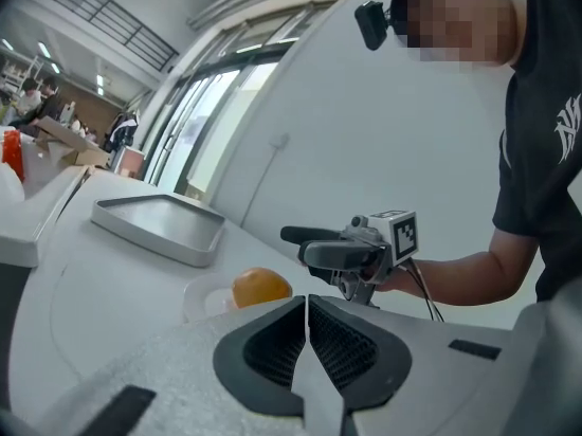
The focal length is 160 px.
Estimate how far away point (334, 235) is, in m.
0.264
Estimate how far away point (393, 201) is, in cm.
61.8
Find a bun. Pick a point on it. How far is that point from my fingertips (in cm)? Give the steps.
Where the fingertips would meet: pixel (309, 289), depth: about 11.0 cm
Bun: pixel (261, 288), depth: about 19.8 cm
Forward = object depth - fingertip depth = 19.8 - 11.0 = 8.8 cm
Right of the fingertips: about -5.7 cm
Down from the fingertips: about 4.2 cm
Distance = sqrt(forward^2 + right^2 + down^2) = sqrt(8.8^2 + (-5.7)^2 + 4.2^2) = 11.3 cm
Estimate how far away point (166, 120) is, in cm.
211.9
